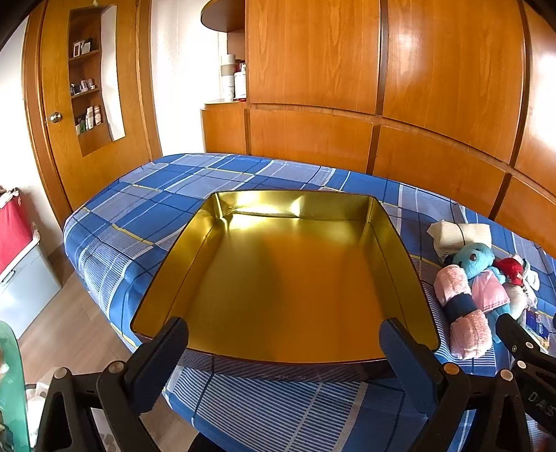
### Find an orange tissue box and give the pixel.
Not found

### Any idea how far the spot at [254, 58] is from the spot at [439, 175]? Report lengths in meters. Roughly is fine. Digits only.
0.60

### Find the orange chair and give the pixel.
No orange chair in view

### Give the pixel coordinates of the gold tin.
[285, 281]

